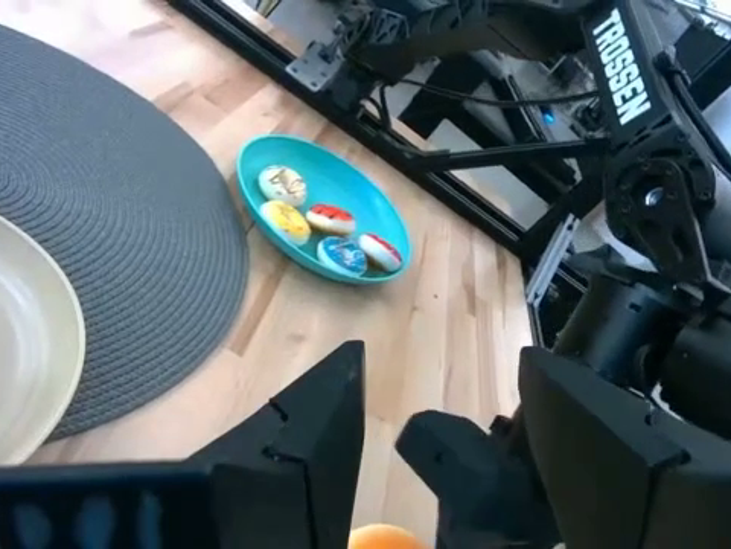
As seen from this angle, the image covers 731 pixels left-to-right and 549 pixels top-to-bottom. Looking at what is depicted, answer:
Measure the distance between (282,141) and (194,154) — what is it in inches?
4.05

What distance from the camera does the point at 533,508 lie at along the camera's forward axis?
21.9 centimetres

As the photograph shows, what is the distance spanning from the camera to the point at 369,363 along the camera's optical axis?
16.84 inches

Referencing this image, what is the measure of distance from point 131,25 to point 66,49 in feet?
0.38

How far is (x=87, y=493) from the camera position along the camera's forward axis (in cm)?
3.7

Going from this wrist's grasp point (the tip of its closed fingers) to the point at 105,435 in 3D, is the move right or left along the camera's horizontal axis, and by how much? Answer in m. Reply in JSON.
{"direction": "left", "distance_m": 0.158}

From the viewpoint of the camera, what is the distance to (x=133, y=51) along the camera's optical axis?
529 mm

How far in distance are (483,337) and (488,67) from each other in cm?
60.1

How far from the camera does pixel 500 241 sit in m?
0.77

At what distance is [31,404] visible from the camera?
0.26 m

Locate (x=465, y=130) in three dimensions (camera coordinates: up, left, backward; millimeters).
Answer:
(294, -206, -998)

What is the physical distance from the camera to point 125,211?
0.38 metres

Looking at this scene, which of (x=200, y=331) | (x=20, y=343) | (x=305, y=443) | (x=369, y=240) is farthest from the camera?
(x=369, y=240)

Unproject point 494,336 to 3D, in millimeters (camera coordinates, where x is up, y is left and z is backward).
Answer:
(-74, -154, -578)

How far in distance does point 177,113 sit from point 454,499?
0.45 m

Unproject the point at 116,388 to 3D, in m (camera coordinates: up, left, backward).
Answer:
(-0.066, 0.143, -0.294)

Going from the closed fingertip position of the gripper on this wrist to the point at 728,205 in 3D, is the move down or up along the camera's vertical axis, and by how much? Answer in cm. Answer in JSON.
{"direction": "up", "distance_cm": 5.5}

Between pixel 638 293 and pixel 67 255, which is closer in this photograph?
pixel 638 293

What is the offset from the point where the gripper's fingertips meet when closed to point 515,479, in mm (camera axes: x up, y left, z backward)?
(-72, -48, -106)

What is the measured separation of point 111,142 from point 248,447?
0.43 metres

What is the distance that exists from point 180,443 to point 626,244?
27.5cm

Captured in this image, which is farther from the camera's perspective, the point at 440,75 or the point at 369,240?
the point at 440,75

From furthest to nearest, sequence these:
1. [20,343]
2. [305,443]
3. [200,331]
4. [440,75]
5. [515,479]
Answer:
[440,75]
[200,331]
[20,343]
[515,479]
[305,443]

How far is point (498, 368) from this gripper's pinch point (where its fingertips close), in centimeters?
45.9

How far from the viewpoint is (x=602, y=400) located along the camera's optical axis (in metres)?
0.08

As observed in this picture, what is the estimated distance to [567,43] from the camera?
370 mm
